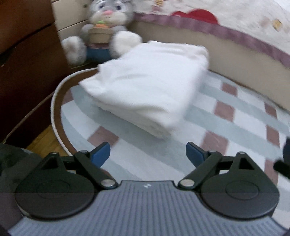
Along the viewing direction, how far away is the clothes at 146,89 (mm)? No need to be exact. About 275 mm
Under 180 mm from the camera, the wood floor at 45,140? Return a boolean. False
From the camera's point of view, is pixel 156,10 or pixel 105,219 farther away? Pixel 156,10
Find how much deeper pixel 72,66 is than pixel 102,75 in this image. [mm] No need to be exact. About 140 mm
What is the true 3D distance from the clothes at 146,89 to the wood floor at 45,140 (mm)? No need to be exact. About 321 mm
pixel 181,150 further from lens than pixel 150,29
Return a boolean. False
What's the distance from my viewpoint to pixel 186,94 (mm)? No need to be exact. About 278 mm
